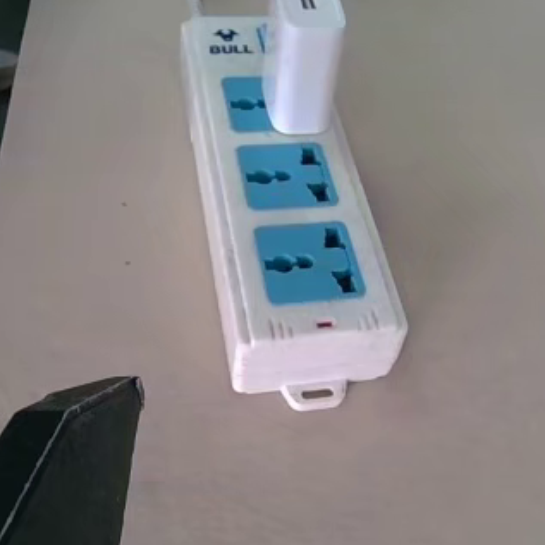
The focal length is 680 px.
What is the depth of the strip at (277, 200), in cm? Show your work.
Actual size: about 5.9 cm
Edge pixels: (203, 213), (361, 186)
Size in the image = sqrt((361 - 203)^2 + (213 - 186)^2) = 160 px
Distance = focal length * actual size / size in the image = 680 * 5.9 / 160 = 25.1 cm
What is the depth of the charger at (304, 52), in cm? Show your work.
Actual size: about 2.4 cm
Edge pixels: (272, 50), (339, 56)
Size in the image = sqrt((339 - 272)^2 + (56 - 50)^2) = 67 px
Distance = focal length * actual size / size in the image = 680 * 2.4 / 67 = 24.4 cm
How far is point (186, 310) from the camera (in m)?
0.250
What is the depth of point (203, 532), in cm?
21.1
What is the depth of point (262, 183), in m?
0.255
